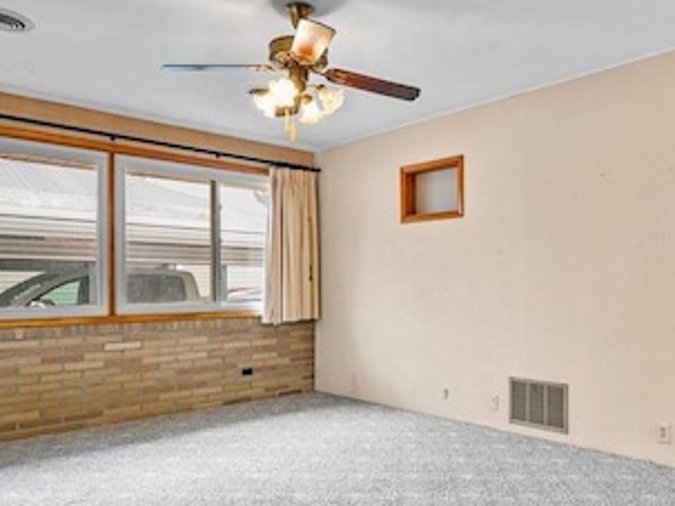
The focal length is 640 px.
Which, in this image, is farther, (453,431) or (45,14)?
(453,431)

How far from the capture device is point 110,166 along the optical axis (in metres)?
5.38

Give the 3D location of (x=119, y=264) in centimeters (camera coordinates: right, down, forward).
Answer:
(-172, 10, 538)

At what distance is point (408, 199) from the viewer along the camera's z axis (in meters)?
5.59

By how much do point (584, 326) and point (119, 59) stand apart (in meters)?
3.43

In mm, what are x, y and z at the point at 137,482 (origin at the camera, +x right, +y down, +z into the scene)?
(-1113, 1300, 3697)

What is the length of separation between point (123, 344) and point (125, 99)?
1.90 meters

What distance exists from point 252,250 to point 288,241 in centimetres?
36

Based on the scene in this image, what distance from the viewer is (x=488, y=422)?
4.78 metres

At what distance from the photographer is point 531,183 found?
4.51 metres

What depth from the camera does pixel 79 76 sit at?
4605 mm

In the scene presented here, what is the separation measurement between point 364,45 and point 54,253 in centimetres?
291

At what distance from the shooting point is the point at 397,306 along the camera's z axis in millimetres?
5616

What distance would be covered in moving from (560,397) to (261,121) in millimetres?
3332

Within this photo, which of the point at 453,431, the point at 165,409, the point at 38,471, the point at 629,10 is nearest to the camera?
the point at 629,10

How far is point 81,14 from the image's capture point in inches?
141

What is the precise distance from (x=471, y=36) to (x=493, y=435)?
8.87 ft

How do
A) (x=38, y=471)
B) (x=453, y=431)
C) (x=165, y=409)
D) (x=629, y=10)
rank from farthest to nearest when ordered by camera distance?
(x=165, y=409), (x=453, y=431), (x=38, y=471), (x=629, y=10)

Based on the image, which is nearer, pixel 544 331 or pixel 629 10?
pixel 629 10

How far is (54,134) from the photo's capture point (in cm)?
512

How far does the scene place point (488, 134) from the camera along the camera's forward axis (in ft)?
15.9

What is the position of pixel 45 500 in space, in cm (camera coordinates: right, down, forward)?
(-149, 129, 344)

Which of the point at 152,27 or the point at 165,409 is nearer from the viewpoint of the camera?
the point at 152,27
